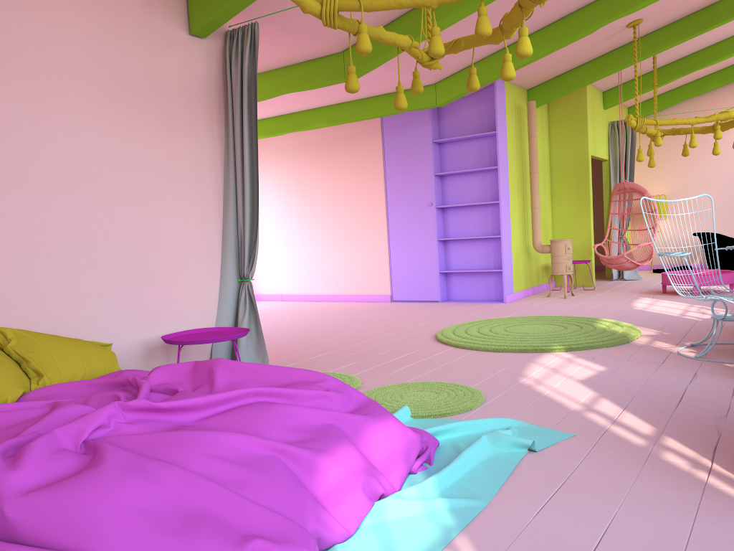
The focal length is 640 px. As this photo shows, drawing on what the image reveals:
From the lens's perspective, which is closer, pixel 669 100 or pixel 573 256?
pixel 573 256

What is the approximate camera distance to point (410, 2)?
3749 millimetres

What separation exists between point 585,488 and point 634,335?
3.40 metres

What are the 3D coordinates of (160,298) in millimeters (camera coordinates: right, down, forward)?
(-1498, 110, 4605)

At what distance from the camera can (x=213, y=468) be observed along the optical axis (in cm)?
211

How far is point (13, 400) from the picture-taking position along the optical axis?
2973 mm

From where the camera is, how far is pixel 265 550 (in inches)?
71.4

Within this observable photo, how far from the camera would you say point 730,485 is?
2498 millimetres

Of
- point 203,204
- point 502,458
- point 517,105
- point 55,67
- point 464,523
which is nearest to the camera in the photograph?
point 464,523

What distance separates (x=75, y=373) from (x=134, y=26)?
8.18 ft

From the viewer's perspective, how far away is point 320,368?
17.0ft

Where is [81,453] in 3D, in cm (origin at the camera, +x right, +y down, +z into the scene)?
(-98, 59, 219)

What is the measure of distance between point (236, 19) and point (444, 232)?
4875mm

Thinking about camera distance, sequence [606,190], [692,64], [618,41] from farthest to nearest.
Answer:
[606,190], [692,64], [618,41]

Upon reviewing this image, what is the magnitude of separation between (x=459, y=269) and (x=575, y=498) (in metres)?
6.99

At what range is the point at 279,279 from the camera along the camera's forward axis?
11.0 metres

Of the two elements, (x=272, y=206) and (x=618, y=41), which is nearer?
(x=618, y=41)

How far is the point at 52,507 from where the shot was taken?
178 cm

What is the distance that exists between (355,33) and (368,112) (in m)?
4.70

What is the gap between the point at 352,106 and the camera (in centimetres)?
889

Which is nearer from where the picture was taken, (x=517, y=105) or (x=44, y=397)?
(x=44, y=397)

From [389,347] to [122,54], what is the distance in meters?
3.28

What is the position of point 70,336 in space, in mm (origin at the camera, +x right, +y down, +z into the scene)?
(-1880, 338, 4031)
